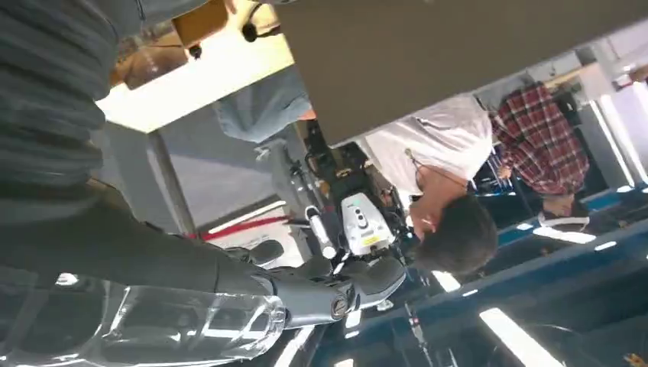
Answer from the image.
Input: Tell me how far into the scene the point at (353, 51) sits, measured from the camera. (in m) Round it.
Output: 0.33
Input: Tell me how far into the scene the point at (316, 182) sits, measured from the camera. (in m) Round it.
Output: 2.41
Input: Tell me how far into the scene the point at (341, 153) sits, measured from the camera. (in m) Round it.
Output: 2.33
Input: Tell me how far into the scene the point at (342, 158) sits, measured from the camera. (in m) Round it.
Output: 2.32
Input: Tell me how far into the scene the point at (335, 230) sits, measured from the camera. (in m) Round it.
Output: 2.32
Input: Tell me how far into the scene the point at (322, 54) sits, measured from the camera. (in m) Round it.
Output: 0.34
